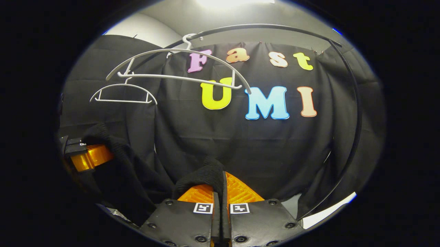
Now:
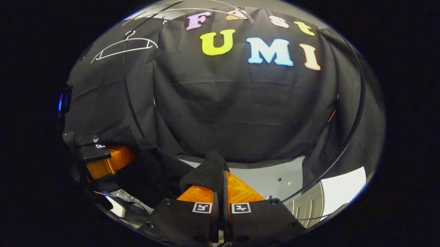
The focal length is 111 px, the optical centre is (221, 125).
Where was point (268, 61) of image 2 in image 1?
[265, 116]
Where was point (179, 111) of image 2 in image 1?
[178, 161]
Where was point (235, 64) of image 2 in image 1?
[233, 120]
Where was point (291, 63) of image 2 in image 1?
[287, 116]
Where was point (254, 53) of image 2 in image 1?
[251, 107]
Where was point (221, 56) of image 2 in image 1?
[220, 110]
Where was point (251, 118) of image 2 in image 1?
[246, 172]
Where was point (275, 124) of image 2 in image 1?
[270, 175]
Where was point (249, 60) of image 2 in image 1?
[247, 116]
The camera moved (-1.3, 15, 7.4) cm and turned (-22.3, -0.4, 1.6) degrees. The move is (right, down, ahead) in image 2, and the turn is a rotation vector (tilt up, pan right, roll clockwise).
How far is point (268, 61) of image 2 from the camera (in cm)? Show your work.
In image 1: (265, 116)
Lens distortion: too large to triangulate
Depth by eye ≈ 61.9 cm
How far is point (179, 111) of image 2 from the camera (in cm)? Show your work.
In image 1: (178, 161)
Lens distortion: too large to triangulate
Depth by eye ≈ 87.9 cm
